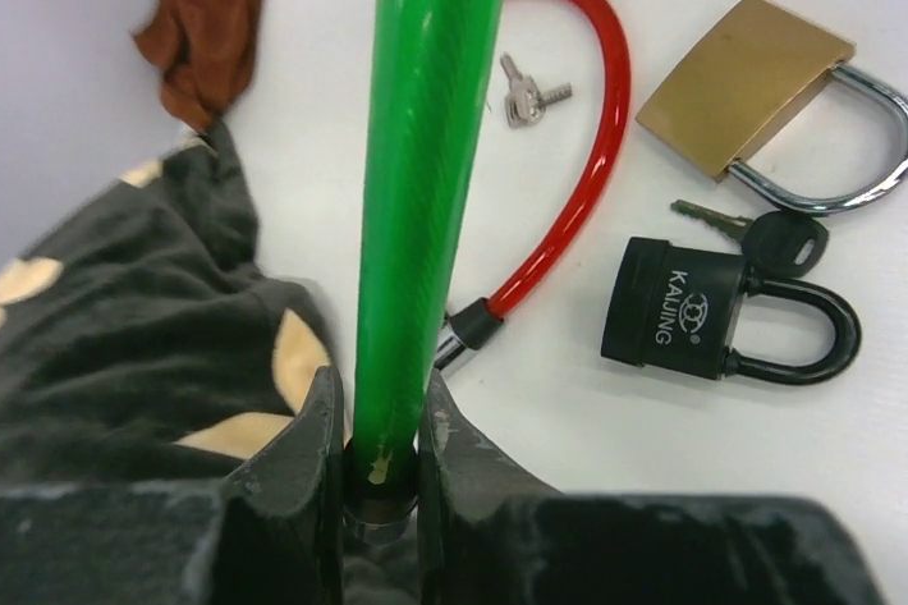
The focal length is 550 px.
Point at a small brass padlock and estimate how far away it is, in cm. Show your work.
Location: (760, 64)
Edges: (696, 45), (887, 192)
Apparent size = sqrt((887 - 696)^2 + (192 - 45)^2) = 241 px
Physical size: about 9.7 cm
Distance from the camera = focal length * physical size / apparent size = 550 * 9.7 / 241 = 22.1 cm
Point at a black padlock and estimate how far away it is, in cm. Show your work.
Location: (682, 288)
Edges: (724, 375), (746, 260)
Apparent size = sqrt((746 - 724)^2 + (375 - 260)^2) = 117 px
Physical size: about 4.7 cm
Distance from the camera = focal length * physical size / apparent size = 550 * 4.7 / 117 = 22.1 cm
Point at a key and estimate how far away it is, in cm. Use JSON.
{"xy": [783, 237], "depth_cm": 22.3}
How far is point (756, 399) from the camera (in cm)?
22.8
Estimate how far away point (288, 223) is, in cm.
44.9
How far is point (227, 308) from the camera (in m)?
0.37
